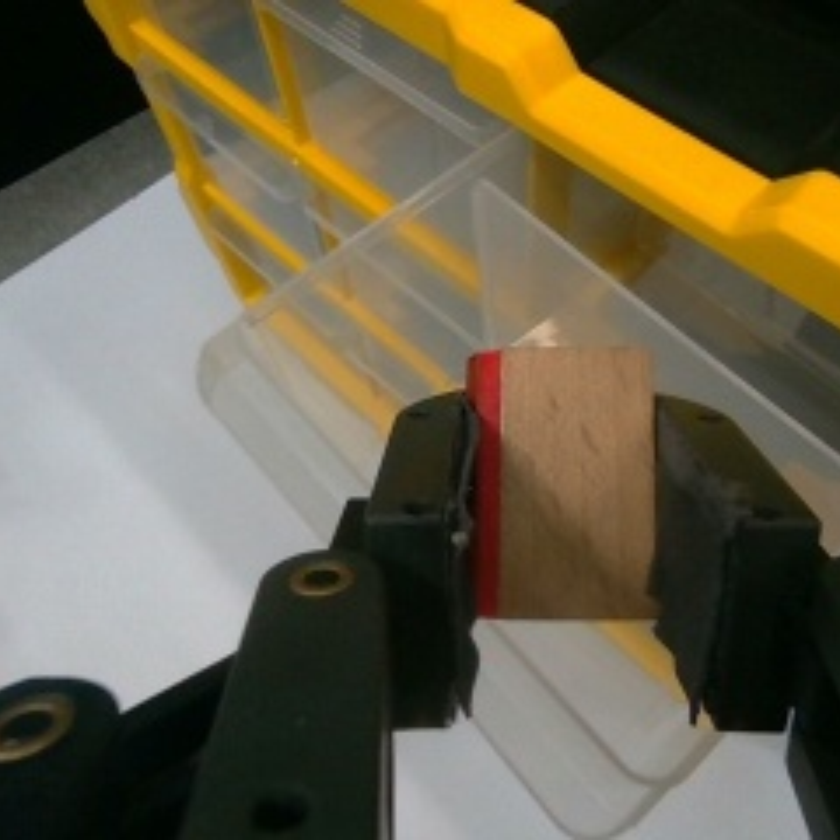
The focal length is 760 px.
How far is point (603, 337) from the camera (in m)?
0.17
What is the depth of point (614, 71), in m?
0.18
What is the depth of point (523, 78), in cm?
16.4
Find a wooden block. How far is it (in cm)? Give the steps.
Pixel: (561, 397)
Endpoints: (561, 347), (565, 617)
Size in pixels = √((565 - 561)² + (617 - 347)²) = 270 px
Real size ≈ 3.3 cm
Depth = focal length · real size / size in pixels = 760 · 3.3 / 270 = 9.3 cm
